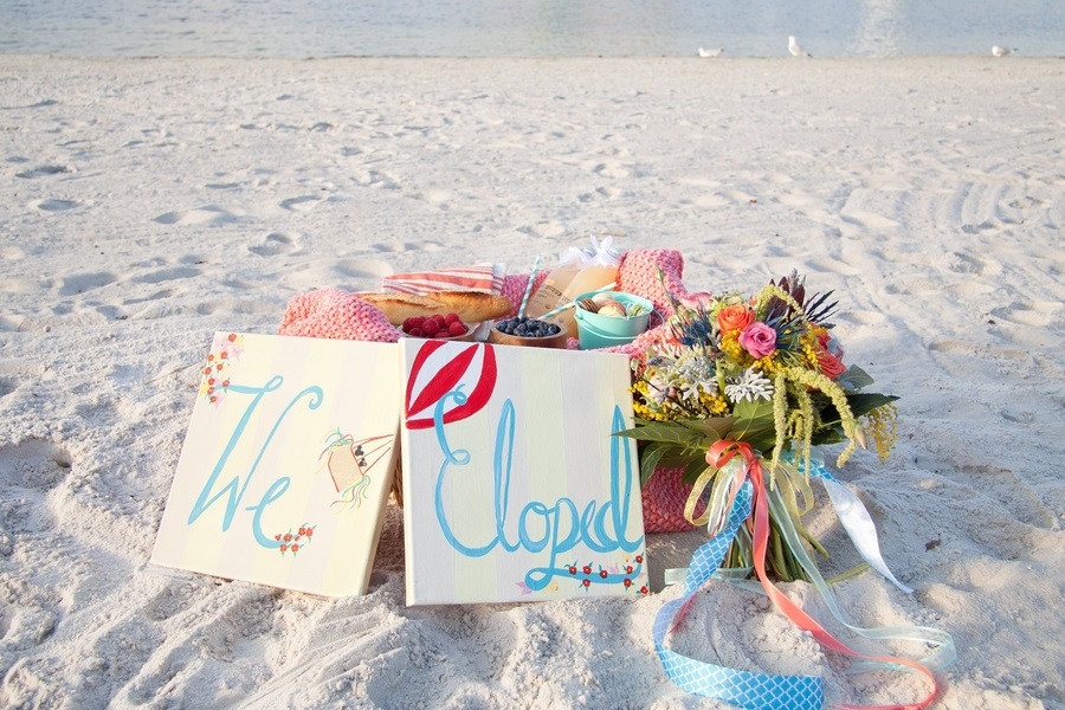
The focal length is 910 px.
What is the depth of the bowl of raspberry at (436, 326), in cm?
285.7
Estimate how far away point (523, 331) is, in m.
2.834
